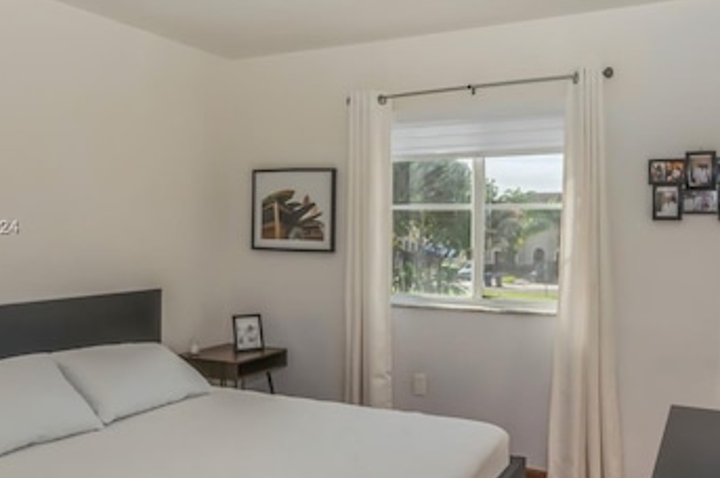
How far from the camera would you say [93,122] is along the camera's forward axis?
3.50m

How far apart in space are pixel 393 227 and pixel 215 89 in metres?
1.56

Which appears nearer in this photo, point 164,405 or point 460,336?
point 164,405

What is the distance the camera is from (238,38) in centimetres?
389

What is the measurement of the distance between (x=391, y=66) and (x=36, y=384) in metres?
2.48

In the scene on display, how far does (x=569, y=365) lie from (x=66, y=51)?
120 inches

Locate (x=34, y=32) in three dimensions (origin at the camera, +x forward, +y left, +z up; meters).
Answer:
(3.23, 1.57, 1.01)

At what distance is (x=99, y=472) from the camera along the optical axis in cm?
222

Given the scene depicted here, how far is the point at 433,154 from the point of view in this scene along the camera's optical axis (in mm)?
3702

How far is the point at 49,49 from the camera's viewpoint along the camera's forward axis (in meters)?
3.30

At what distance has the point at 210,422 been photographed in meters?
2.75

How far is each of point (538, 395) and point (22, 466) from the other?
2.38 m

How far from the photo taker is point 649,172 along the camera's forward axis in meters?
3.03

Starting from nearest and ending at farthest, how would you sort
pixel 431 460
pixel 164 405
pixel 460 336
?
pixel 431 460, pixel 164 405, pixel 460 336

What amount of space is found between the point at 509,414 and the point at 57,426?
219 cm

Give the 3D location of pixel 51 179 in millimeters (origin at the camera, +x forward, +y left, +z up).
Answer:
(3310, 1526, 302)

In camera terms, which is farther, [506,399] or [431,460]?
[506,399]

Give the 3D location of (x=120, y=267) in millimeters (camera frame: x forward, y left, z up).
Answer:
(3676, 1322, -156)

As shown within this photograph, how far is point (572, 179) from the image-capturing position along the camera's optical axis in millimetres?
3123

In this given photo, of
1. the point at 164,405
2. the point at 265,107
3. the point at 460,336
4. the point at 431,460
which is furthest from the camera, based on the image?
the point at 265,107

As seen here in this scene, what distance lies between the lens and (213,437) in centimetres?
256

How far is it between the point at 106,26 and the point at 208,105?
2.80 feet

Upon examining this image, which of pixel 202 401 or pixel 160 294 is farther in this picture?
pixel 160 294
